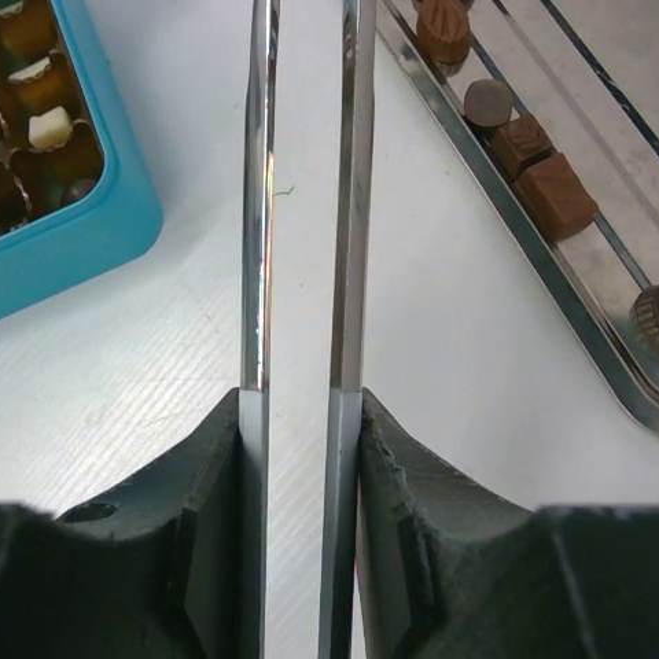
Input: Rotating the image by a half turn, which half holds the teal box at x=92, y=234, left or right?
Output: Right.
Input: In a 1x2 grid whose cells are indexed by increasing x, which cell contains the teal box at x=92, y=234, column 0 or column 1?
Output: Column 0.
